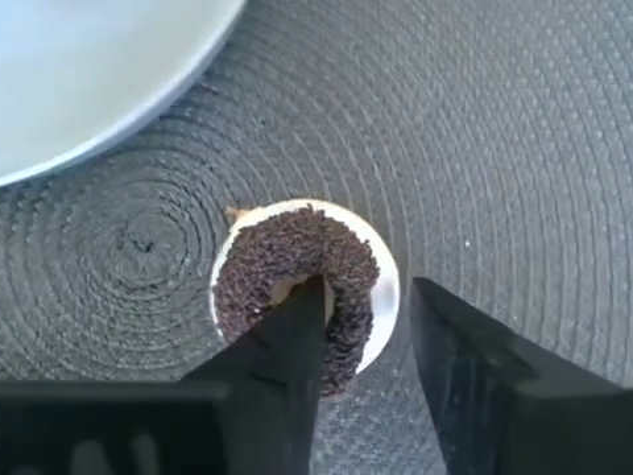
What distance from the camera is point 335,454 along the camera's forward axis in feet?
0.382

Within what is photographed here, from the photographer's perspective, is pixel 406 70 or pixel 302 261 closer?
pixel 302 261

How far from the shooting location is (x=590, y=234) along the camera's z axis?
12.4 centimetres

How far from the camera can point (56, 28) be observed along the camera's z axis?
124mm

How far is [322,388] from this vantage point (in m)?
0.106

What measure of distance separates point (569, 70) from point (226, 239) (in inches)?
4.56

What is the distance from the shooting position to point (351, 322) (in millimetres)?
107

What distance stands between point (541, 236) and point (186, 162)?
0.105 m

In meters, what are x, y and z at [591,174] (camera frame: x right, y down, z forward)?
(0.083, -0.019, 0.126)

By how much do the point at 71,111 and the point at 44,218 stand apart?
1.21 inches

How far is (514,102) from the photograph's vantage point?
0.128 m

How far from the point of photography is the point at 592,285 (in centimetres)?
12.3

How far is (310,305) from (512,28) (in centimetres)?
10.8

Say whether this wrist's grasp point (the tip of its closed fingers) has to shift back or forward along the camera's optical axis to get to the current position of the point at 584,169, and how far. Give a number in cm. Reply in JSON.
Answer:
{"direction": "forward", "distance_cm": 1.8}

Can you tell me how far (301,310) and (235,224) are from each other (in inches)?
1.72

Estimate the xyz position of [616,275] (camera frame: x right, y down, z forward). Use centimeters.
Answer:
(8.8, 1.1, 12.3)

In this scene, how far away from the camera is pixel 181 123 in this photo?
0.125m

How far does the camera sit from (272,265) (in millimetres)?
108

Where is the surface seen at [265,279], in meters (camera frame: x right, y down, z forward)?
(-0.013, 0.010, 0.108)

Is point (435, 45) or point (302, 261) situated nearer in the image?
point (302, 261)

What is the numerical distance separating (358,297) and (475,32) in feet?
0.295

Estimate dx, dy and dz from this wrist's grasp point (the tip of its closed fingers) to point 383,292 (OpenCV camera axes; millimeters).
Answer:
(4, -5, 0)

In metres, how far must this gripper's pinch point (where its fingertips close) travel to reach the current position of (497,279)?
0.042

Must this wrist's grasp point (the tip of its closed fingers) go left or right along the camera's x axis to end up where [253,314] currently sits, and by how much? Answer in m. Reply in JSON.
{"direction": "left", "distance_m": 0.029}
